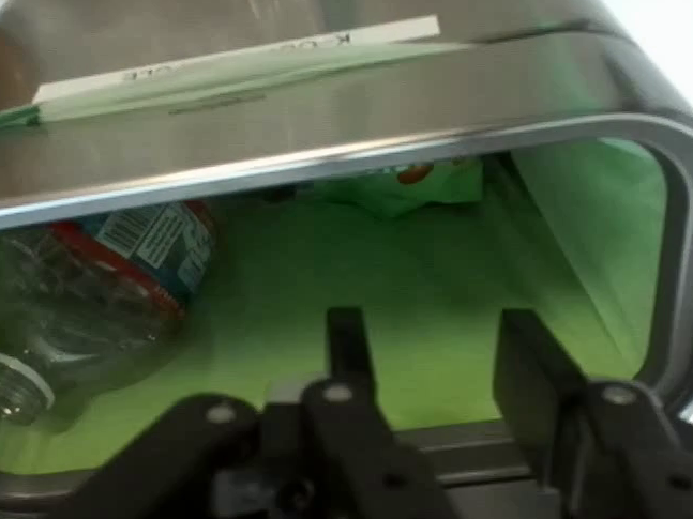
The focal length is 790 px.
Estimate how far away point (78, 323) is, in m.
0.27
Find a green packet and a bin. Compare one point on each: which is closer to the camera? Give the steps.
Green packet: at (413, 188), depth ≈ 33.0 cm
Bin: at (345, 111), depth ≈ 18.9 cm
Depths: 18.9 < 33.0
Answer: bin
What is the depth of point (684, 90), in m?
0.39
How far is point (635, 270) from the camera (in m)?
0.21
